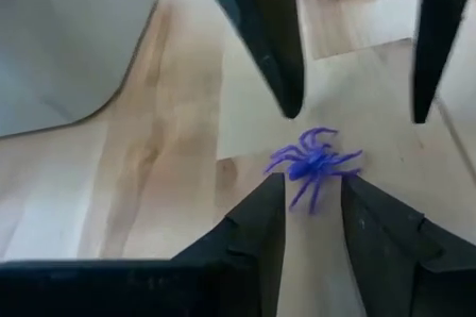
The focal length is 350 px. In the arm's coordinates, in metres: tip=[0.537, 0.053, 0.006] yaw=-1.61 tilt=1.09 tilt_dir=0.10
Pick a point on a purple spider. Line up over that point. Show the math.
Purple spider: at (315, 161)
Spot straight below the gripper: (318, 197)
Gap right in the picture ≈ 0.000 m
Gap up in the picture ≈ 0.014 m
Picture right, in the arm's axes = (cos(yaw), sin(yaw)) = (cos(-1.61), sin(-1.61)) = (-0.039, -0.999)
Picture up, in the arm's axes = (-sin(yaw), cos(yaw)) = (0.999, -0.039)
Move = gap right × picture right + gap up × picture up = 0.000 × (-0.039, -0.999) + 0.014 × (0.999, -0.039) = (0.014, -0.001) m
Target = tip + move = (0.537, 0.053) + (0.014, -0.001) = (0.551, 0.052) m
Length of the move = √(0.014² + (-0.001)²) = 0.014 m
Lined up before the move (within 0.02 m)? 0.014 < 0.02, so yes
